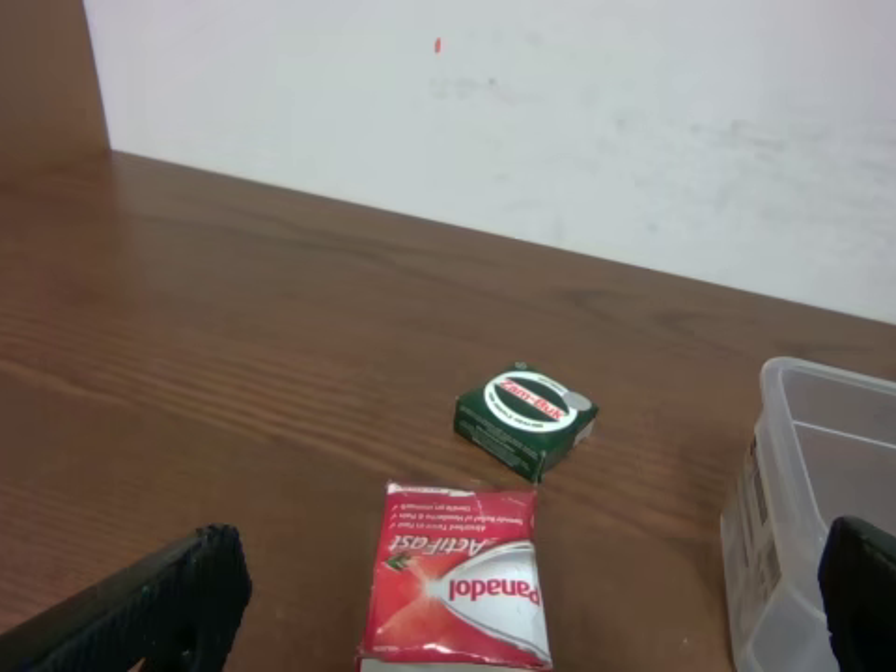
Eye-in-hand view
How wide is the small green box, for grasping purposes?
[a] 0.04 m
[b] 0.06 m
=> [b] 0.06 m
